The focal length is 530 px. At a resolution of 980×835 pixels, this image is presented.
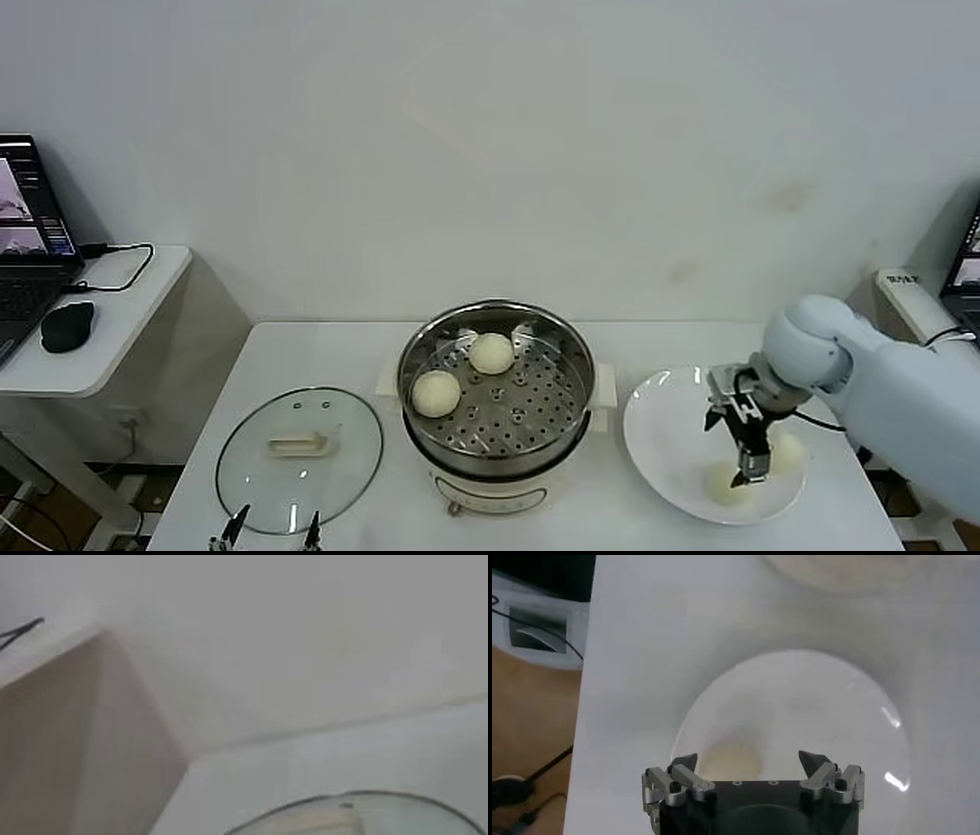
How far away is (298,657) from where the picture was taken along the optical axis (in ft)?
2.25

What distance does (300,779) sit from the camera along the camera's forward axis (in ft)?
1.96

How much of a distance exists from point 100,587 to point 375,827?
464mm

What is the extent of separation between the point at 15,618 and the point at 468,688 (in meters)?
0.59

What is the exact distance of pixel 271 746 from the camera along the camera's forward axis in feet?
2.33

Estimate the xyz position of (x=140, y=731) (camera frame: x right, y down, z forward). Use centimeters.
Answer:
(-13.8, 5.2, 77.0)

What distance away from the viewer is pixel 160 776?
787mm

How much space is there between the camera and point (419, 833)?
430 millimetres

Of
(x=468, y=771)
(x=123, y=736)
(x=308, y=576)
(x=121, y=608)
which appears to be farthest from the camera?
(x=123, y=736)

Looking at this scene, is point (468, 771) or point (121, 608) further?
point (121, 608)

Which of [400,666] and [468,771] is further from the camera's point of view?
[400,666]

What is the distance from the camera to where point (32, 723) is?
2.637 feet

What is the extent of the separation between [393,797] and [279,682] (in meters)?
0.26

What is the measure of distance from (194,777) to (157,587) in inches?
9.45

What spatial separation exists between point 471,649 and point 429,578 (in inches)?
4.03

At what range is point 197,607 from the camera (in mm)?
695

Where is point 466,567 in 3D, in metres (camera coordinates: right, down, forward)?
(0.261, -0.152, 0.602)

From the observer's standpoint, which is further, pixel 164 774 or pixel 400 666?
pixel 164 774

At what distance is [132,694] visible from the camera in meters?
0.75

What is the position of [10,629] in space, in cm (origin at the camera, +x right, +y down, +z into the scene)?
(-29.6, -8.1, 76.4)

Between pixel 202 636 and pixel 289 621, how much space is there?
114mm

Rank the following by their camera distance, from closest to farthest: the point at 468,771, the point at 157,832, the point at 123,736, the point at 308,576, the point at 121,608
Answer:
the point at 468,771 → the point at 157,832 → the point at 308,576 → the point at 121,608 → the point at 123,736

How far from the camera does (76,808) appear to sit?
2.749 ft
